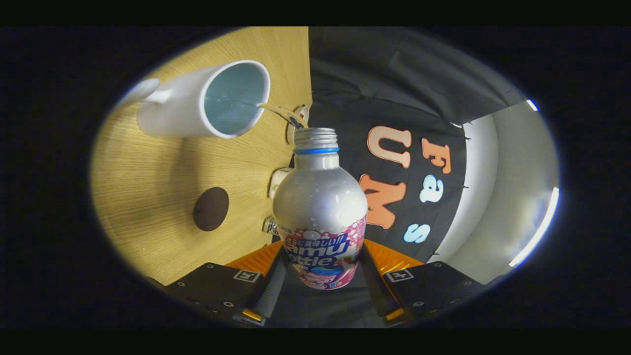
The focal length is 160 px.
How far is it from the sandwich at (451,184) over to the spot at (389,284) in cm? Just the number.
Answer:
sandwich not found
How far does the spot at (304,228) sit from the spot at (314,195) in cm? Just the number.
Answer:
2.2
